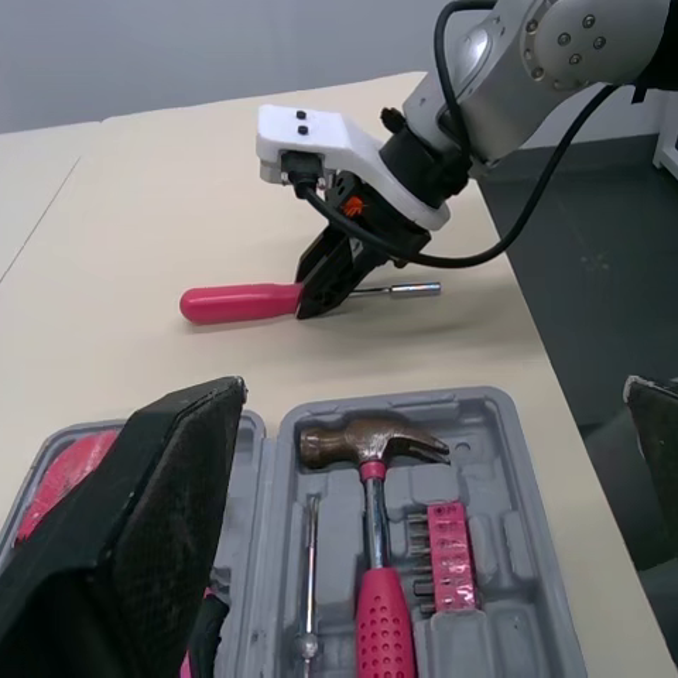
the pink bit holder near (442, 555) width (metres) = 0.017
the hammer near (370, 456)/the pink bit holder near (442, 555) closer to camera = pink bit holder
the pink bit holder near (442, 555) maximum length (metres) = 0.045
